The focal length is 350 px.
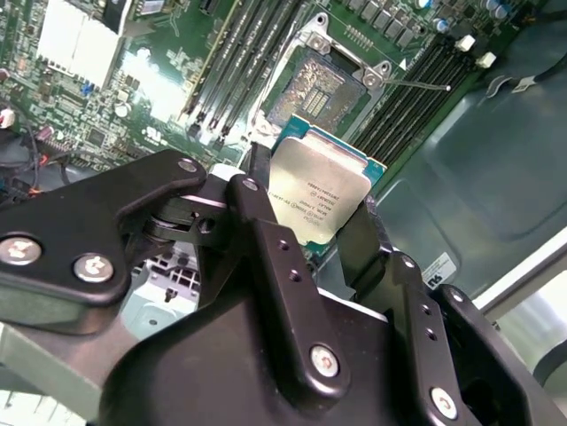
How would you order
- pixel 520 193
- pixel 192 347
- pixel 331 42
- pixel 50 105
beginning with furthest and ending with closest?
pixel 50 105 > pixel 331 42 > pixel 520 193 > pixel 192 347

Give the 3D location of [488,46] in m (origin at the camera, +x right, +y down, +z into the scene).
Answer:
(0.142, -0.113, 0.239)

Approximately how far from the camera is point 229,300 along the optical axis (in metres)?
0.073

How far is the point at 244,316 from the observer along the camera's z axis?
0.231 ft

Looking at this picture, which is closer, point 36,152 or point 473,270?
point 473,270

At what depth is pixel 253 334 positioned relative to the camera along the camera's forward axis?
0.223ft

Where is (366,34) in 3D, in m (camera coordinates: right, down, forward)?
(0.057, -0.120, 0.237)

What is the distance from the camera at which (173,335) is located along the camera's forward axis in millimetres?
60

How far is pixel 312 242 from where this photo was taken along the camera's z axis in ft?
0.527

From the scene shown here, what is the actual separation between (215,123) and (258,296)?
0.706 ft

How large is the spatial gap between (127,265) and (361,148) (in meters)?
0.239

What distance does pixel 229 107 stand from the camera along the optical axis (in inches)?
10.27

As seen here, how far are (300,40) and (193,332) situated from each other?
0.739 ft

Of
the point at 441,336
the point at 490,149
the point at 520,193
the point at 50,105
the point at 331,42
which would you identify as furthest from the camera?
the point at 50,105

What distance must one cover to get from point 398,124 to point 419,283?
0.188 m

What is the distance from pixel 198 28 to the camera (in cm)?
23.5

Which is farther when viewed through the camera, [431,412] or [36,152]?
[36,152]

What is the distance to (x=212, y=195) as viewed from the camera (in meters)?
0.107

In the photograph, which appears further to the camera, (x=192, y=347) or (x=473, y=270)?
(x=473, y=270)

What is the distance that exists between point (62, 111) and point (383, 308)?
0.274 m

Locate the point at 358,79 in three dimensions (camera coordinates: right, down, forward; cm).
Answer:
(5.4, -9.4, 25.0)

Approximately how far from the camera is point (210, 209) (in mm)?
103

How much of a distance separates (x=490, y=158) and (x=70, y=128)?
11.78 inches
